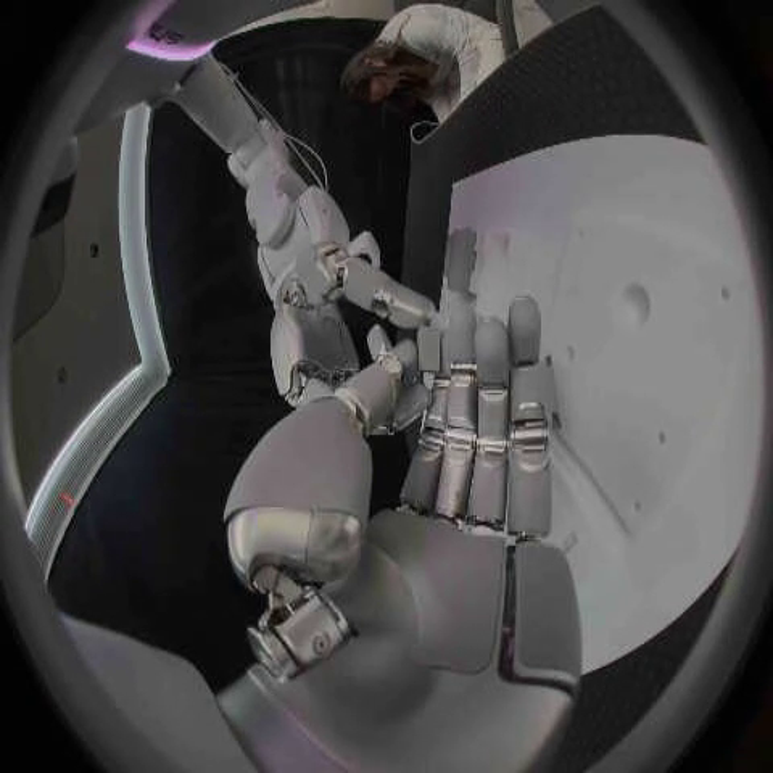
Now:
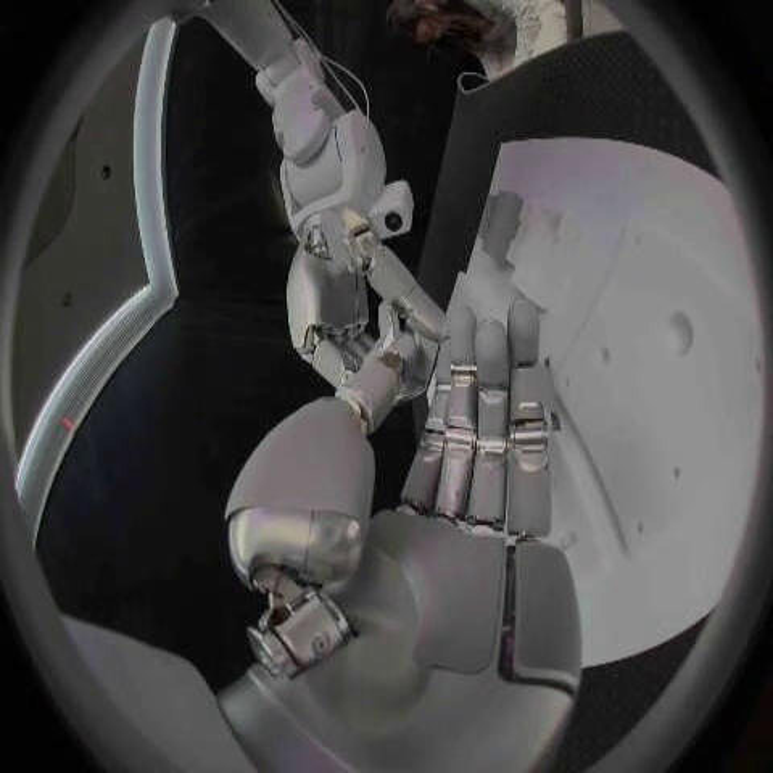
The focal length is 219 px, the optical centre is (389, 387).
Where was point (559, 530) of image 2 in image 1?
[560, 531]
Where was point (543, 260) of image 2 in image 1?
[500, 282]
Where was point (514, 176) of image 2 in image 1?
[466, 212]
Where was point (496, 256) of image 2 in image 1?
[460, 290]
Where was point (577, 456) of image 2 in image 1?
[562, 455]
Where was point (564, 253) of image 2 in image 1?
[518, 270]
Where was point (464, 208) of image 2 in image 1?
[429, 252]
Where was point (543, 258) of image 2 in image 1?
[500, 280]
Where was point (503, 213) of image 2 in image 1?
[460, 249]
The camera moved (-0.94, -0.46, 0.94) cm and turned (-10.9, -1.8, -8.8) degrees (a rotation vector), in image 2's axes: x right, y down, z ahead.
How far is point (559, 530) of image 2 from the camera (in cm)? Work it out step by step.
Match in image 1: (560, 531)
Lens distortion: too large to triangulate
Depth ≈ 10.9 cm
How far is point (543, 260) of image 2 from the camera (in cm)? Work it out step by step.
Match in image 1: (500, 282)
Lens distortion: too large to triangulate
Depth ≈ 13.3 cm
